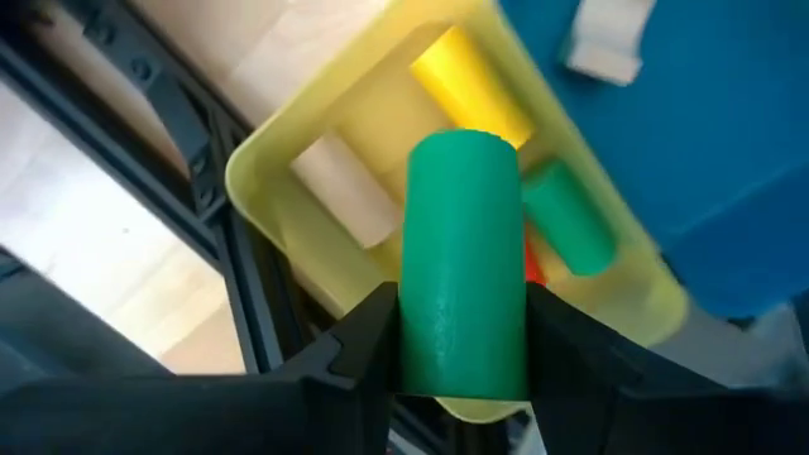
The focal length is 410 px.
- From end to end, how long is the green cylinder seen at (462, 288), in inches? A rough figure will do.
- 2 inches.
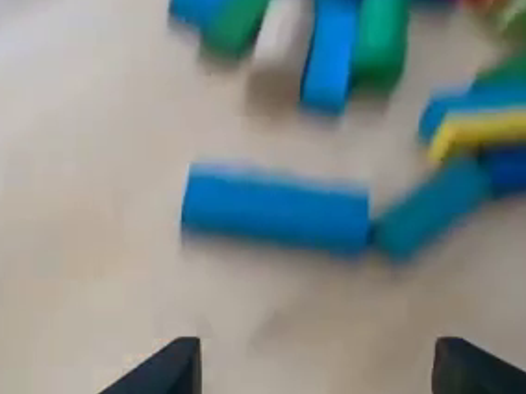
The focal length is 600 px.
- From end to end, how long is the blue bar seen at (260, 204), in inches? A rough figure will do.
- 4 inches.
